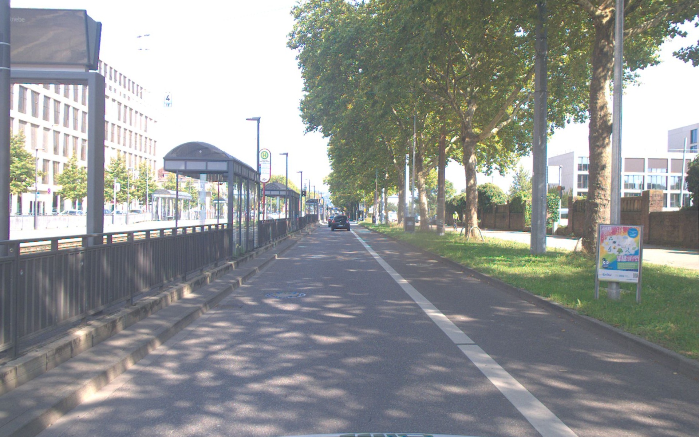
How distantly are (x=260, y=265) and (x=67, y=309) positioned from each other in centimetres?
1073

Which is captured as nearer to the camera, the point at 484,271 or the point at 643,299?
the point at 643,299

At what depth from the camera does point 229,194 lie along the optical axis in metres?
15.5

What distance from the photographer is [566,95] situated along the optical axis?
1147 inches

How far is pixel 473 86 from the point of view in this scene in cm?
2995

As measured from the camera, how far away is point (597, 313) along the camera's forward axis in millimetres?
8330

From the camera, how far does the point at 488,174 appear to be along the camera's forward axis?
58224mm

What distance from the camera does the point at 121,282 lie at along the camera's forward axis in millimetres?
7465

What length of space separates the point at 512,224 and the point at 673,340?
46.2 metres

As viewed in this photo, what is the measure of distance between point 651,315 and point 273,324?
522cm

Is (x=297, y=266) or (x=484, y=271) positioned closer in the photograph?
(x=484, y=271)

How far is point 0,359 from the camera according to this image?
4833 mm

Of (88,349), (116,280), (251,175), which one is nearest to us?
(88,349)

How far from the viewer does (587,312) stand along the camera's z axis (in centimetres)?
847

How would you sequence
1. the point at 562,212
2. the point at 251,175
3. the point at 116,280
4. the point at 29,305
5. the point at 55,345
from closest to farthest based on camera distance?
the point at 29,305 → the point at 55,345 → the point at 116,280 → the point at 251,175 → the point at 562,212

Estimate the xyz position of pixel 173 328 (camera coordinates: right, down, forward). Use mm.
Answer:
(-2344, 1393, 7580)

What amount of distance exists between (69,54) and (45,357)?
3529mm

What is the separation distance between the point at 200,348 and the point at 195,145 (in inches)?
381

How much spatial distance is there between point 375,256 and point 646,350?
14.3m

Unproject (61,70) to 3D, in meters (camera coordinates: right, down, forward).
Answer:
(-3.49, -1.63, 6.98)

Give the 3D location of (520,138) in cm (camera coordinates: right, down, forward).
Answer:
(1058, -465, 3761)

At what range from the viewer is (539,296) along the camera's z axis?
390 inches

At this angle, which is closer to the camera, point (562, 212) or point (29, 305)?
point (29, 305)
